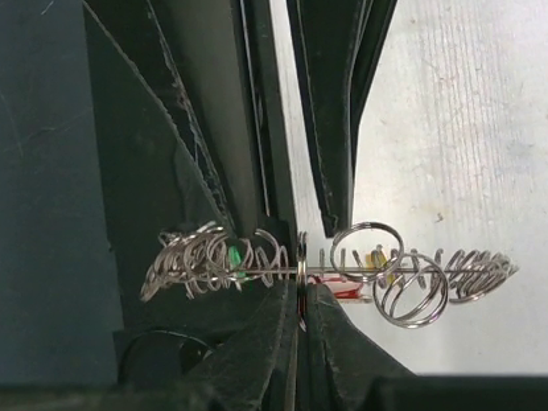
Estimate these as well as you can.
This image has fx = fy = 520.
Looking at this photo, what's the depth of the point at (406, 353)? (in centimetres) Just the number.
37.3
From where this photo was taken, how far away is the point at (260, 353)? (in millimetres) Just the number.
91
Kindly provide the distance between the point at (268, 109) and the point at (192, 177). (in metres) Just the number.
0.081
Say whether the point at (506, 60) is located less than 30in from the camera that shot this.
Yep
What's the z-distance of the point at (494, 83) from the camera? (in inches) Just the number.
14.6
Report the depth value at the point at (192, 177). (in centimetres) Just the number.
42.0
